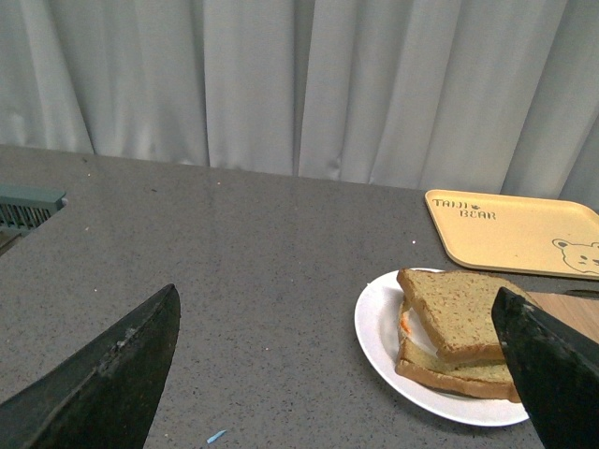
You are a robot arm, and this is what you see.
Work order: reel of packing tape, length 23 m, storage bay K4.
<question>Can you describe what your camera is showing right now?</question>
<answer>A dark grey speckled tabletop in front of pale curtains holds sliced bread on a white plate and a yellow tray-like item with a bear drawing, with two dark gripper fingers at the edges of the view.</answer>
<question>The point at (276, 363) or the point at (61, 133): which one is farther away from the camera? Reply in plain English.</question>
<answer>the point at (61, 133)</answer>
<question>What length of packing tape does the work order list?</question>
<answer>The work order lists 23 m of packing tape.</answer>
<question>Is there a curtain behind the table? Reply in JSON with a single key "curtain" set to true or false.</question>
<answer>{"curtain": true}</answer>
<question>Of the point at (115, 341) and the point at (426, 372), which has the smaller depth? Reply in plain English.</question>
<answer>It's the point at (115, 341).</answer>
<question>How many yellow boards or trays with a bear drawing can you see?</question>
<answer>Just one.</answer>
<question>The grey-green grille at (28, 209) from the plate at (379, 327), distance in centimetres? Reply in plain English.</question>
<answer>Straight line: 60.3 cm.</answer>
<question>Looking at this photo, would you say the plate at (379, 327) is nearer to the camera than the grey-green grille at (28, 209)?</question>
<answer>Yep.</answer>
